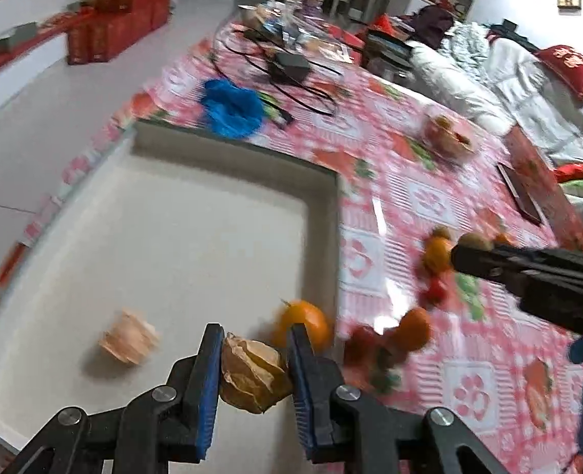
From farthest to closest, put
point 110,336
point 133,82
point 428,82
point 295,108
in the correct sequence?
1. point 428,82
2. point 133,82
3. point 295,108
4. point 110,336

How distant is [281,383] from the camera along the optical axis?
3.71 inches

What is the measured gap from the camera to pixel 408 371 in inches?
8.60

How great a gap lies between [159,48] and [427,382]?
2.422m

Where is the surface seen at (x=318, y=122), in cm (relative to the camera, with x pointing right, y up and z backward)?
(4.1, 15.9, -41.9)

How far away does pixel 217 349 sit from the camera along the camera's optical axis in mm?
97

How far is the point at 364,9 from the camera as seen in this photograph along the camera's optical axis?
14.969 feet

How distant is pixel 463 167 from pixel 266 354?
1.727 ft

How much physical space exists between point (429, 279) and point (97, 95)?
1.674m

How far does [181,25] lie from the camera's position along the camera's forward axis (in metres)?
2.269

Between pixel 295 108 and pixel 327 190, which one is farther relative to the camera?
pixel 295 108

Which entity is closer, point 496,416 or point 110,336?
point 110,336

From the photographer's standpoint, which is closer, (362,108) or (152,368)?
(152,368)

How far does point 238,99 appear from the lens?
0.362m

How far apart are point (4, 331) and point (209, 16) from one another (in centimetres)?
357.0

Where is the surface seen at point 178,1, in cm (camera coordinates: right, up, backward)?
(-131.1, 304.5, -301.4)

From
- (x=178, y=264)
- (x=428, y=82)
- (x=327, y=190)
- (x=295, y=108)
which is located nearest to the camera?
(x=178, y=264)

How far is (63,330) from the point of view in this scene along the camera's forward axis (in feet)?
0.520

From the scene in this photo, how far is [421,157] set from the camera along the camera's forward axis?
44.8 centimetres

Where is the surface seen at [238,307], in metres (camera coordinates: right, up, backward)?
(-0.036, -0.049, -0.211)

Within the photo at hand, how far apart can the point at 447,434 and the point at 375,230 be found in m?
0.262

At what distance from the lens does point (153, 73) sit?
1.541 m

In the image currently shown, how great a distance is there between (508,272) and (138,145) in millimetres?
329
